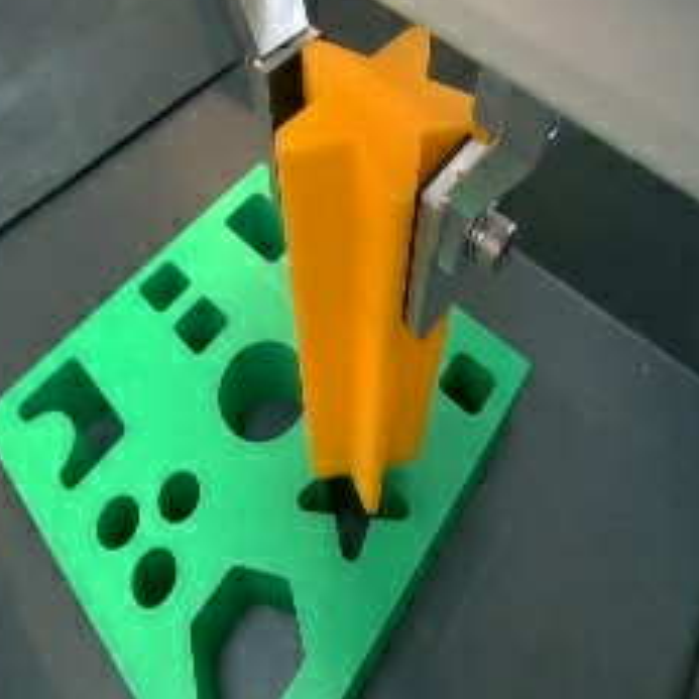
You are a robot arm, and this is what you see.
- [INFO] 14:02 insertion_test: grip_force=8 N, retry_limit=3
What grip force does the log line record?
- The log line records a grip force of 8 N.
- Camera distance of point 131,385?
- 0.275 metres
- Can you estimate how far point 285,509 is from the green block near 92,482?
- 0.106 metres
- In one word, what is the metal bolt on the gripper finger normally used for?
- Fastening
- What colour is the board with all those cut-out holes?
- The board with the holes is green.
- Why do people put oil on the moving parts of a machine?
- Oil reduces friction and wear between the moving parts.
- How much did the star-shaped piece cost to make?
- I can't tell from the photo what the star-shaped piece cost to make.
